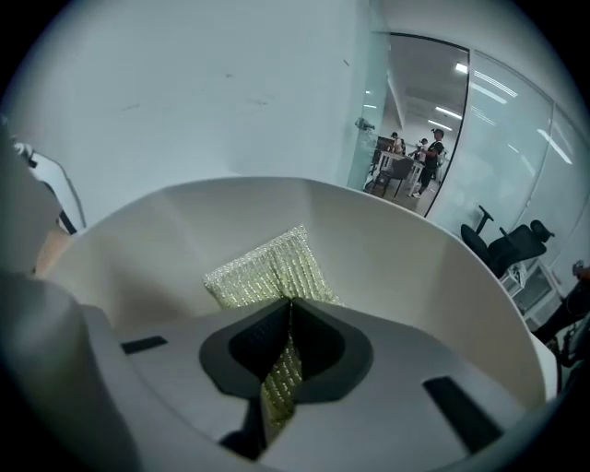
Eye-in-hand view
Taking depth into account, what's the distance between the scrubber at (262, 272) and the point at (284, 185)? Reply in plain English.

A string stretched from the scrubber at (262, 272) to the point at (284, 185) would measure 8.3 centimetres.

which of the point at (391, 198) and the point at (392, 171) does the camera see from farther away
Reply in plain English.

Looking at the point at (391, 198) and the point at (392, 171), the one further back is the point at (391, 198).

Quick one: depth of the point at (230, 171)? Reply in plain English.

The point at (230, 171) sits 44.5 centimetres from the camera.

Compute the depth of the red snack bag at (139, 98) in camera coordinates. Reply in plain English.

I don't see a red snack bag.

